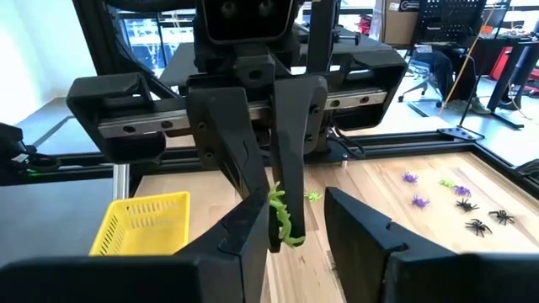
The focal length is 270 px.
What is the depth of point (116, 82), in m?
0.135
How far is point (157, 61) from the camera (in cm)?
327.1
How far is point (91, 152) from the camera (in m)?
0.600
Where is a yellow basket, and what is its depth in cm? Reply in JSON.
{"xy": [144, 223], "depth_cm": 42.5}
